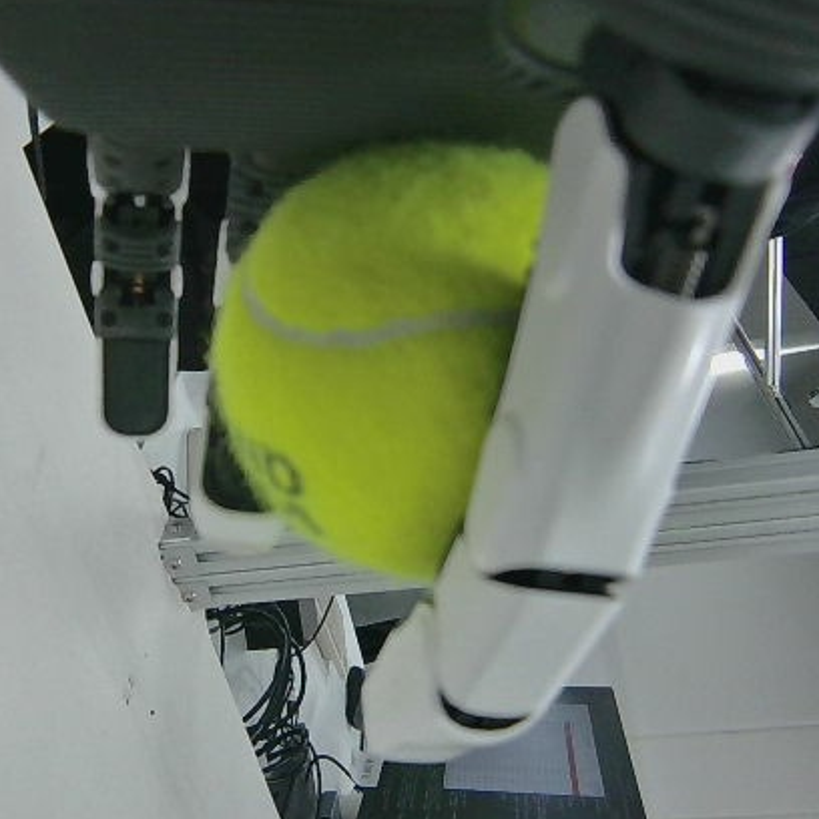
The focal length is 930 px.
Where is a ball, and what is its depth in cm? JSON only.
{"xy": [366, 376], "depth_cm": 10.0}
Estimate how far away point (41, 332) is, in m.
0.54
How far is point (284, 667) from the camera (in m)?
0.90
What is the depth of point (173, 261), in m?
0.17
